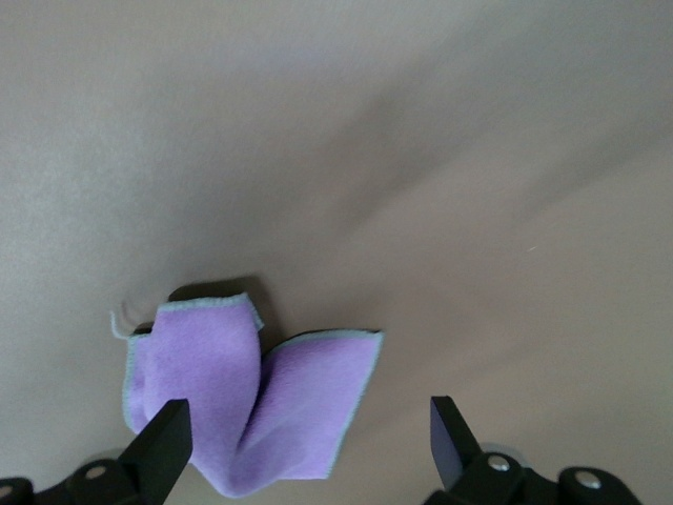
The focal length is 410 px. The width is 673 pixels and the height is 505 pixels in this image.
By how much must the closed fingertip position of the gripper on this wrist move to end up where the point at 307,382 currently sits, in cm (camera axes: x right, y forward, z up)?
(-1.1, 11.9, -2.9)

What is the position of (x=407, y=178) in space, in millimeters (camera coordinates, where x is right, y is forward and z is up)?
(37, 223, 41)

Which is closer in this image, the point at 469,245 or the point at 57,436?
the point at 469,245

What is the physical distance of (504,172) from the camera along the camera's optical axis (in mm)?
222

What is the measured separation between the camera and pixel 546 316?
27.2 cm

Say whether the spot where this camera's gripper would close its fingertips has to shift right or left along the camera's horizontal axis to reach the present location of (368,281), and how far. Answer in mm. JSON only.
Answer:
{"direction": "right", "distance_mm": 29}

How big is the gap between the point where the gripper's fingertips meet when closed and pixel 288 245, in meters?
0.10

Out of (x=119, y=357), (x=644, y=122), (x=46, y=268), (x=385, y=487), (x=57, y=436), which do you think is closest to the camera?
(x=644, y=122)

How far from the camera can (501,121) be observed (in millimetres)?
208

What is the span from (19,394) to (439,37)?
0.37 metres

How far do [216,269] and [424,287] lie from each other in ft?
0.43

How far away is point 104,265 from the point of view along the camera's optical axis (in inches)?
9.71

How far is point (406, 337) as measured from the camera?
0.28 m

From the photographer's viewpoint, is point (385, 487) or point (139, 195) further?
point (385, 487)

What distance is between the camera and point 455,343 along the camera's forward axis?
0.927ft

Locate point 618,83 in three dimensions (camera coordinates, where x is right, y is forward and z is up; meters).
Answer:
(0.139, 0.200, 0.085)

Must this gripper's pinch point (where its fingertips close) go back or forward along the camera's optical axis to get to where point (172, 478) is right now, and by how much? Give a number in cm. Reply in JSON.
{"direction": "back", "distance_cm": 3.1}

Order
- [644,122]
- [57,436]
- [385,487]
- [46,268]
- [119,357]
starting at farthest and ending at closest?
[385,487]
[57,436]
[119,357]
[46,268]
[644,122]

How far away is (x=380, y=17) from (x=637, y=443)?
38.9 cm

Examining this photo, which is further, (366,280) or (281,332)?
(281,332)

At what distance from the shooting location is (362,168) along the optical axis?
0.22 m

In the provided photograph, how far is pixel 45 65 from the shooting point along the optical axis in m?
0.19

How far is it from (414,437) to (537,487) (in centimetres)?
24.9

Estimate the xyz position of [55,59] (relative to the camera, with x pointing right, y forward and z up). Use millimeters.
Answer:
(-134, 190, 92)

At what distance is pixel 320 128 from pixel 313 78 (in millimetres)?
24

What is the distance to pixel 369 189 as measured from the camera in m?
0.23

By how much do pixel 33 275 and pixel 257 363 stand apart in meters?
0.15
